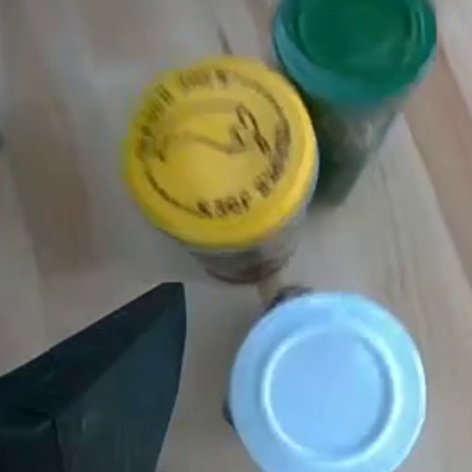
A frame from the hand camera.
Operator: Which side of the image would the yellow-lidded jar near <220, 140> move toward on its way to the white-lidded jar near <326, 400>, the left or the right?
Robot: right
Operator: The yellow-lidded jar near <220, 140> stays put; if you carried the green-lidded jar near <355, 15> there, would you move it right or left across the image?
Robot: left
Operator: Does the green-lidded jar near <355, 15> need to move down or up in the image so that it reaches the yellow-lidded jar near <220, 140>?
Robot: down
Operator: Is the yellow-lidded jar near <220, 140> narrow enough to fit between gripper fingers opened all the way to 8 centimeters? Answer yes or no.
Robot: yes
Operator: vertically in the picture, does the green-lidded jar near <355, 15> go down or up to reach the white-lidded jar near <326, 400>?
Robot: down
